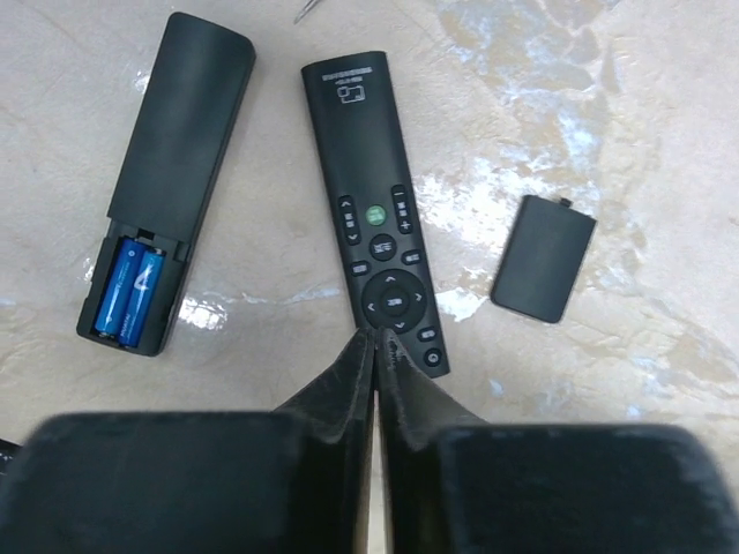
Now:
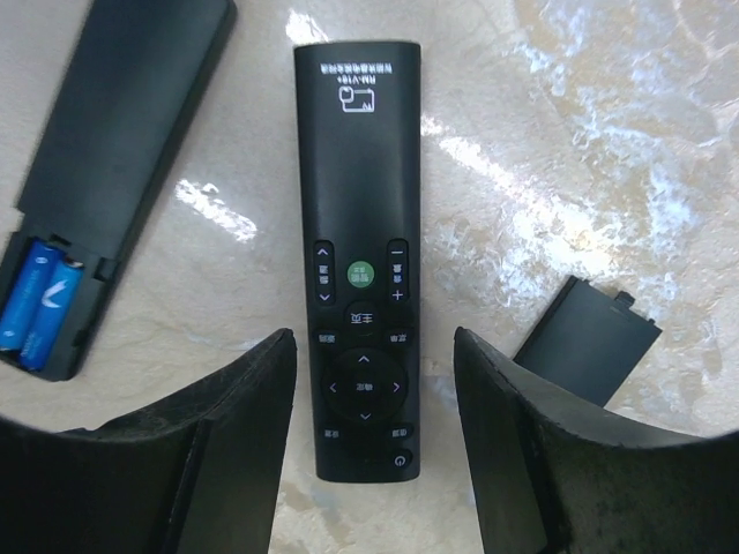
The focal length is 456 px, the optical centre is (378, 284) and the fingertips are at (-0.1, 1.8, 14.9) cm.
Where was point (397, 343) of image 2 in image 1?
[412, 261]
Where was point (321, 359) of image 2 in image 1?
[358, 286]
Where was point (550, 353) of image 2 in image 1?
[523, 255]
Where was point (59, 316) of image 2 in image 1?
[148, 296]
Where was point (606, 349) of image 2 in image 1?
[562, 241]
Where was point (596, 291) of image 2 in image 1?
[545, 200]
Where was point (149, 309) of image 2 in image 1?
[215, 284]
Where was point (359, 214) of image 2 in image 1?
[366, 172]
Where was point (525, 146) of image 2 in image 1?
[470, 111]
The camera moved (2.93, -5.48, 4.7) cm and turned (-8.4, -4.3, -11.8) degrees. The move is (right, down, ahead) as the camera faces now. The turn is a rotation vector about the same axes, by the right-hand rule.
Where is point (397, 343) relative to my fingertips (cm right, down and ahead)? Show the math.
Same point in image 1: (412, 261)
Lens distortion: small
Corrected for the turn = (412, 261) rotated by (8.4, 4.3, 11.8) degrees = (458, 204)
Shift in y = 204 − 343 = -139 px
Pixels from centre = 204 − 284 = -80 px
Depth = (focal length × move down − pixels from centre × move ahead) / shift = (456 × (-5.48) − (-80) × 4.7) / (-139) = (-2498.88 − (-376)) / (-139) = -2122.88 / (-139) = 15.3 cm
Right of the camera = (x − centre x) × depth / focal length = (397 − 378) × 15.3 / 456 = 0.6 cm
Down from the camera = (y − centre y) × depth / focal length = (343 − 284) × 15.3 / 456 = 2.0 cm
From the fingertips = (right, down, depth) − fingertips = (0.6, 2.0, 15.3) − (-0.1, 1.8, 14.9) = (0.7, 0.2, 0.4) cm
Would the fingertips close on that exact spot? yes
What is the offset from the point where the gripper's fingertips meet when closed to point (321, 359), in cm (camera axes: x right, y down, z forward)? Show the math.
Same point in image 1: (358, 286)
Lens distortion: small
Corrected for the turn = (358, 286) rotated by (8.4, 4.3, 11.8) degrees = (399, 219)
Shift in y = 219 − 359 = -140 px
Pixels from centre = 219 − 284 = -65 px
Depth = (focal length × move down − pixels from centre × move ahead) / shift = (456 × (-5.48) − (-65) × 4.7) / (-140) = (-2498.88 − (-305.5)) / (-140) = -2193.38 / (-140) = 15.7 cm
Right of the camera = (x − centre x) × depth / focal length = (321 − 378) × 15.7 / 456 = -2.0 cm
Down from the camera = (y − centre y) × depth / focal length = (359 − 284) × 15.7 / 456 = 2.6 cm
From the fingertips = (right, down, depth) − fingertips = (-2.0, 2.6, 15.7) − (-0.1, 1.8, 14.9) = (-1.9, 0.8, 0.8) cm
Would the fingertips close on that exact spot? maybe
